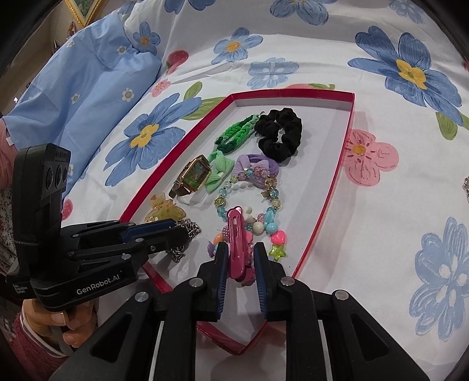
### Depth to the pink hair clip, please. In cm, please.
Approximately 13.1 centimeters.

### Could you work out the distance between the gold watch at (194, 175) and the pink hair clip at (237, 234)? In cm, please.
Approximately 8.8 centimeters.

### So how far away from us is the black scrunchie in this picture? In cm, please.
Approximately 18.6 centimeters.

### How long is the gold watch? In cm, please.
Approximately 5.3 centimeters.

